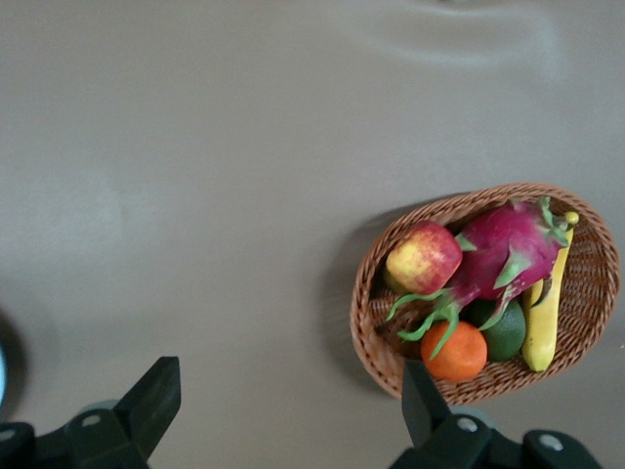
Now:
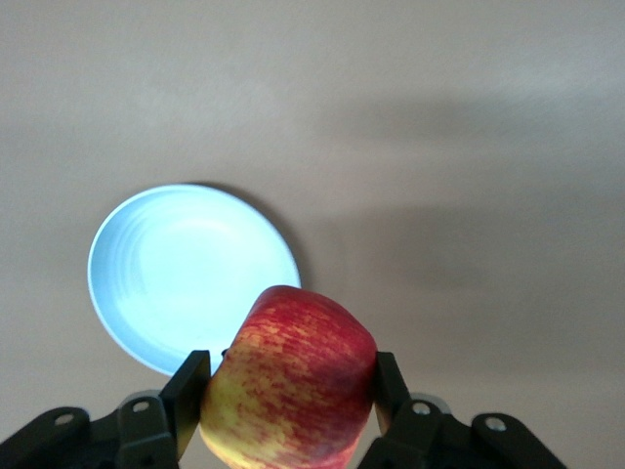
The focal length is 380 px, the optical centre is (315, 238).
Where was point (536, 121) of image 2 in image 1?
[180, 215]
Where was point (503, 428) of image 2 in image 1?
on the gripper
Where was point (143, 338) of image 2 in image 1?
out of view
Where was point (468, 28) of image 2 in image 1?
[116, 160]
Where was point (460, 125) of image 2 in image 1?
[125, 222]
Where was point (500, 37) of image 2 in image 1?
[140, 164]
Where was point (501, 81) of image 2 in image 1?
[148, 191]
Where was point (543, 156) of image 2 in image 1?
[192, 238]
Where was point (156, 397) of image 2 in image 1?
on the gripper
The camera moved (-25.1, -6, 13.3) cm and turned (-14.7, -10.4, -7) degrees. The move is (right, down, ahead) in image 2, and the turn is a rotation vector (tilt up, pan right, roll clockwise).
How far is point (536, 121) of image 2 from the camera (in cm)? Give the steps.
Match in image 1: (180, 215)
Lens distortion: small
With the camera's turn undone = (180, 215) rotated by (14.7, 10.4, 7) degrees = (259, 104)
Shift in x = 259 - 536 = -277 px
Pixels from centre = 259 - 315 = -56 px
Depth = (focal length * move right - pixels from centre * move ahead) / shift = (380 * (-25.1) - (-56) * 13.3) / (-277) = (-9538 - (-744.8)) / (-277) = -8793.2 / (-277) = 31.7 cm
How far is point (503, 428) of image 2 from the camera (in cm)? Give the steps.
Match in image 1: it moves with the camera, so can't triangulate
Depth ≈ 10.1 cm
